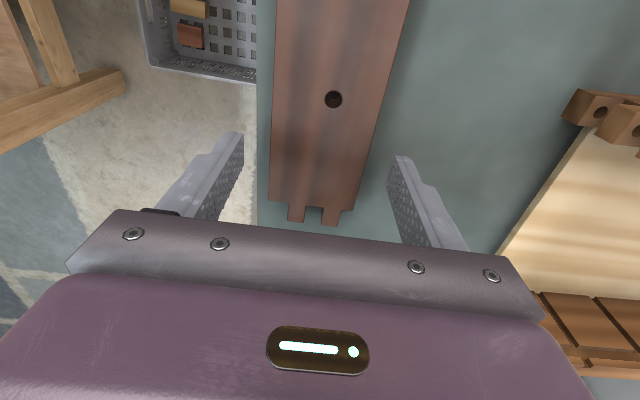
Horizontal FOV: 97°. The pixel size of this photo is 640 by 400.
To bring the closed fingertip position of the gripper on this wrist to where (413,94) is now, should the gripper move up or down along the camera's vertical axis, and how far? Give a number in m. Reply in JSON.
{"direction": "up", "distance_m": 0.037}

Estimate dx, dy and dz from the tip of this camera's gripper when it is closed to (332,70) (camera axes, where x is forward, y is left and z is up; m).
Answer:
(-0.022, -0.007, 0.041)

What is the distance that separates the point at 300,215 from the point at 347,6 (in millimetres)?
122

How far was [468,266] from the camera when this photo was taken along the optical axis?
77 mm

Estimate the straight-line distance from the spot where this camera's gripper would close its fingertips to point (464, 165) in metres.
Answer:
0.100

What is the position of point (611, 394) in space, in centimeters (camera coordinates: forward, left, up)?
(130.6, -133.8, -89.3)

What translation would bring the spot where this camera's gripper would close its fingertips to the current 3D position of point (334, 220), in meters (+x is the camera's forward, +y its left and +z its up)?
(0.035, -0.011, -0.037)

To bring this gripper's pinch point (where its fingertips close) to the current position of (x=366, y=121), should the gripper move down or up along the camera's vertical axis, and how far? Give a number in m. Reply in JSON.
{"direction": "up", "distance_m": 0.020}

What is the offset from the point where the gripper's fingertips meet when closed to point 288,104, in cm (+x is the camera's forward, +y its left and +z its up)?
(-1.2, 1.5, 2.7)

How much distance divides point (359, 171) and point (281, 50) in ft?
0.258

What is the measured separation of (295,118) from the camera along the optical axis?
6.10 inches

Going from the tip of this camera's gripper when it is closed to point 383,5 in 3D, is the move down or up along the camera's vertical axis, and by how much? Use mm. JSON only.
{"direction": "up", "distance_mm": 62}

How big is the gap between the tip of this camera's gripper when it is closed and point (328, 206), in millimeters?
40

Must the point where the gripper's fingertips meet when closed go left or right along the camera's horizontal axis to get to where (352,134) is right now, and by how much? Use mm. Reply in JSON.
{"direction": "right", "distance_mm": 19}

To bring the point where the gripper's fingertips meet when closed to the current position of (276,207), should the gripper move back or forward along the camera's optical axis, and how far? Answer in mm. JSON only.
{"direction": "forward", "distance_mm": 50}

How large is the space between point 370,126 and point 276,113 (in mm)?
52

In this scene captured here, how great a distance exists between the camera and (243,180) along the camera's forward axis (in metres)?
1.197

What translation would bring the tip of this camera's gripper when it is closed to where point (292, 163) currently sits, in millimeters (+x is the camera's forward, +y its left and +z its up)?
(9, 15, -1)

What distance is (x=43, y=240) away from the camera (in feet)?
4.711

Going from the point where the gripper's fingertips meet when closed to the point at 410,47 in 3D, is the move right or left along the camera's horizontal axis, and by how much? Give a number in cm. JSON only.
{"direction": "right", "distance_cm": 4.8}
